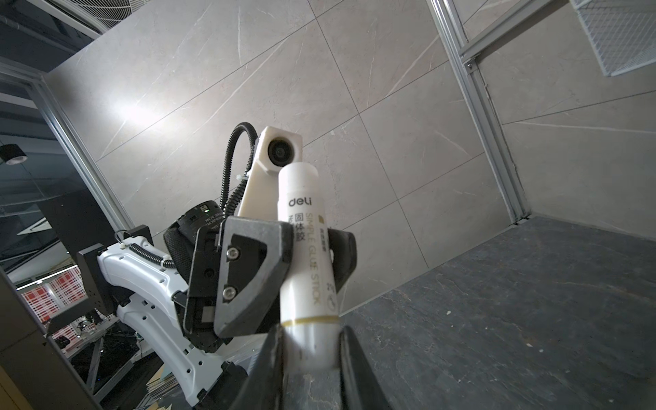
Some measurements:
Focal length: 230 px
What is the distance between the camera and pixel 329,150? About 65.2 centimetres.
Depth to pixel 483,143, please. 63.2 centimetres or so.
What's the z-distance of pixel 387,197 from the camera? Depth: 66.5 centimetres.
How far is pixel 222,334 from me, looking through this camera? 12.2 centimetres or so.
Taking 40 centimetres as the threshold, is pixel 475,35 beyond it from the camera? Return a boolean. True
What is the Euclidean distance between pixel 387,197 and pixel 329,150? The distance is about 21.0 centimetres.
